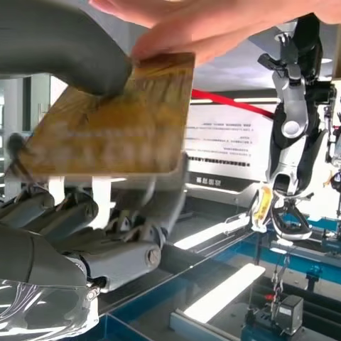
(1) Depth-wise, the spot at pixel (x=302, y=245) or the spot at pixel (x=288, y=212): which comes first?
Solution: The spot at pixel (x=288, y=212), I think.
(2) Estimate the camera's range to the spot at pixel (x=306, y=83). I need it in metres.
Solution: About 1.71 meters from the camera.
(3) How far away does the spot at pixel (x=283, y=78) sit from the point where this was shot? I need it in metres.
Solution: Depth: 1.66 meters.
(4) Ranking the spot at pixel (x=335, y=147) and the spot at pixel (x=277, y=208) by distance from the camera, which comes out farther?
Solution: The spot at pixel (x=335, y=147) is further.
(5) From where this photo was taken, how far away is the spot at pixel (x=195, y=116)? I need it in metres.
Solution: Depth: 8.89 meters.
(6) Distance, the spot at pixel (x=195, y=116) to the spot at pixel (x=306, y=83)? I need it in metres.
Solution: ~7.26 meters
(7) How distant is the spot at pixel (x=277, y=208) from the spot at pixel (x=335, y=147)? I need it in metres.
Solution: 2.57 meters or so.
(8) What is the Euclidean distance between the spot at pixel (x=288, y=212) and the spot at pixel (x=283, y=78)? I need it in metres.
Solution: Approximately 0.84 meters.
